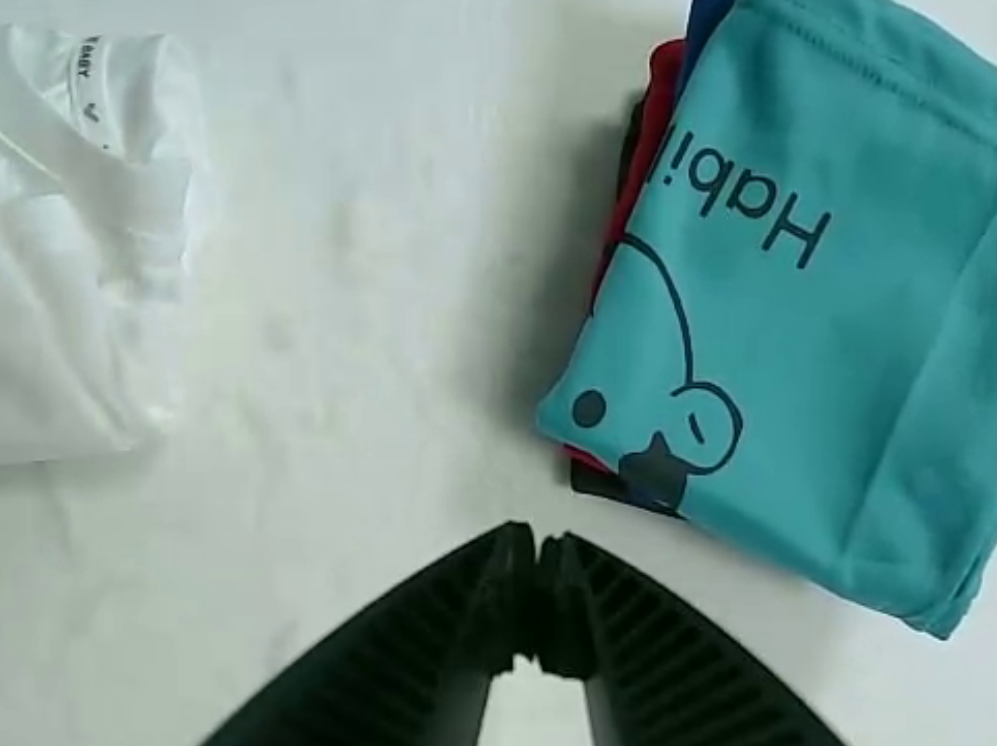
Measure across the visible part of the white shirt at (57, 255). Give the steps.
Real size ≈ 13.7 cm
Opposite edges: (57, 34), (57, 459)
Size in pixels = 459 - 34 = 425 px
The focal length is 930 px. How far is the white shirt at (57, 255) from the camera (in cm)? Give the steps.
Depth = focal length · real size / size in pixels = 930 · 13.7 / 425 = 30.0 cm
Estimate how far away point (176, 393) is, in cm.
29.9
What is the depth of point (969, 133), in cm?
28.5
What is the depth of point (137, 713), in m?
0.28
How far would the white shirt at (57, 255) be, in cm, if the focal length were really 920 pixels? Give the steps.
Depth = focal length · real size / size in pixels = 920 · 13.7 / 425 = 29.7 cm
